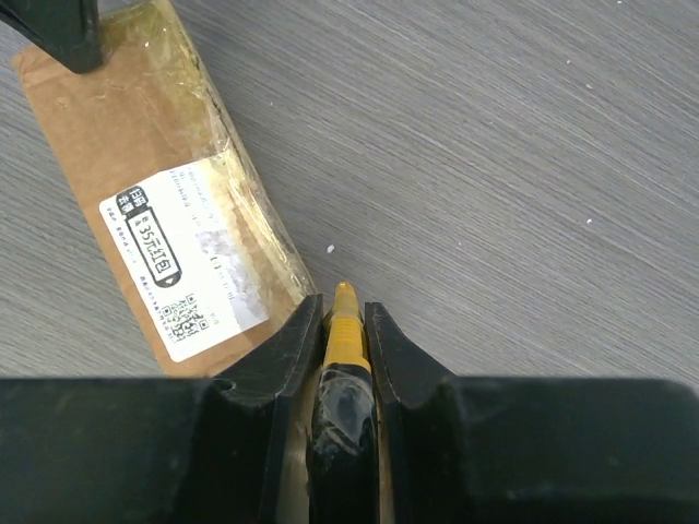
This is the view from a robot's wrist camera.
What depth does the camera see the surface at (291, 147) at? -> 0.263 metres
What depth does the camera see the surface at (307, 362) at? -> 0.090 metres
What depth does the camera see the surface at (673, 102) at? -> 0.293 metres
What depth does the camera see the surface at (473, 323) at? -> 0.272 metres
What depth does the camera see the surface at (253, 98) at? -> 0.261 metres
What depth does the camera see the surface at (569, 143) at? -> 0.284 metres
